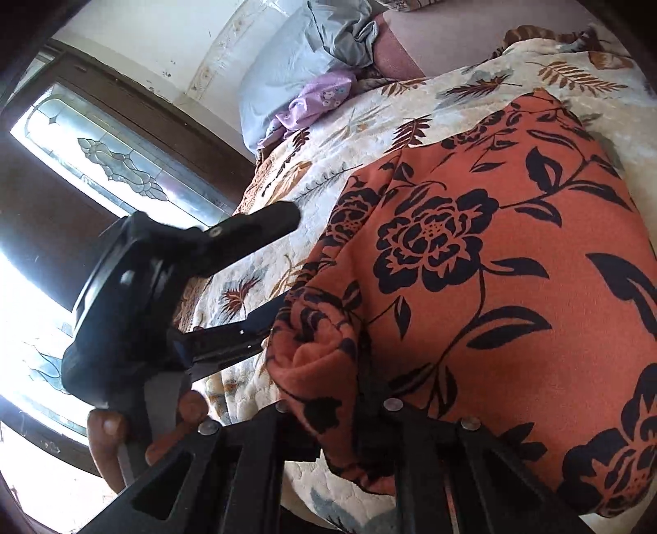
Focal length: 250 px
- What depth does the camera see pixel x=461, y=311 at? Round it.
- Depth: 9 cm.
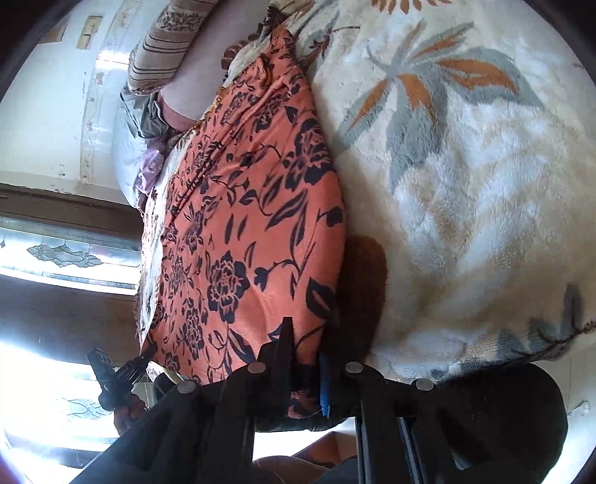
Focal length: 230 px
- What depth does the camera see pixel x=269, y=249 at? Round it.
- Depth: 17 cm.
